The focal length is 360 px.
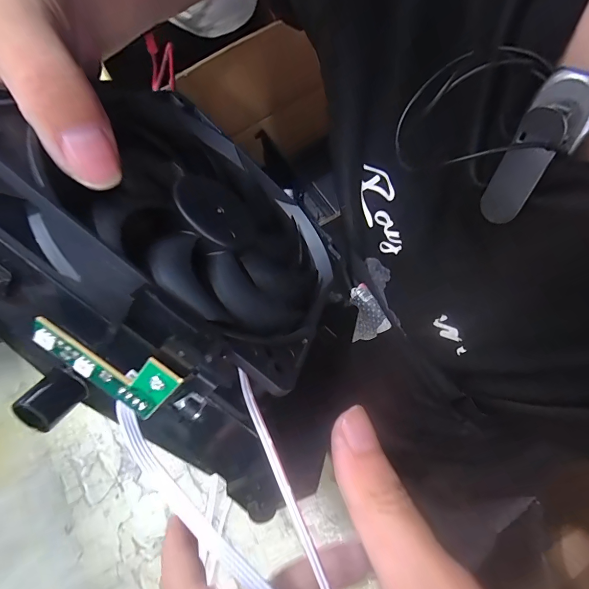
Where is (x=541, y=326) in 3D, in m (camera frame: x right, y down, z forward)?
(0.125, 0.018, 0.183)

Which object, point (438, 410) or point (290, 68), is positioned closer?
point (438, 410)

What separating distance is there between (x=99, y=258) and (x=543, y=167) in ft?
0.536

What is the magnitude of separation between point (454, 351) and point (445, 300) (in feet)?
0.126

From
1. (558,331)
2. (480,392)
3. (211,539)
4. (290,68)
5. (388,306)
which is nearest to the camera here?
(211,539)

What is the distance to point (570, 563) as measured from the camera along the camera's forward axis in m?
0.561

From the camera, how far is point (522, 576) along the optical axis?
1.763 feet

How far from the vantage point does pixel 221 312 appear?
11.9 centimetres

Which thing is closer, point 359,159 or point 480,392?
point 480,392

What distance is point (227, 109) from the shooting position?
836 millimetres

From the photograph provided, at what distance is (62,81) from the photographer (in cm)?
10.7

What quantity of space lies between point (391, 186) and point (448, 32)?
0.080 meters

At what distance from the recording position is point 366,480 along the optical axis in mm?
110

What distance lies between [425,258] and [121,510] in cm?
30.3

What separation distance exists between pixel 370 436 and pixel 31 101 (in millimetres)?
144

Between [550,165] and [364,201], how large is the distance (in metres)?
0.138

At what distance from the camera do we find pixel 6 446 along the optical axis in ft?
0.967

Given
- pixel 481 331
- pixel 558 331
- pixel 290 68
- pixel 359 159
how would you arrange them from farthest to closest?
pixel 290 68
pixel 359 159
pixel 481 331
pixel 558 331

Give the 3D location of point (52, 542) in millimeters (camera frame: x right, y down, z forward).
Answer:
(-194, 201, 265)

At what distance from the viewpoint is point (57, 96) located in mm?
107

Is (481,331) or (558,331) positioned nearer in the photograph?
(558,331)

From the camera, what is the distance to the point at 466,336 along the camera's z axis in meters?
0.225

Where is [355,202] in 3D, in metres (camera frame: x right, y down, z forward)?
(0.047, -0.068, 0.287)
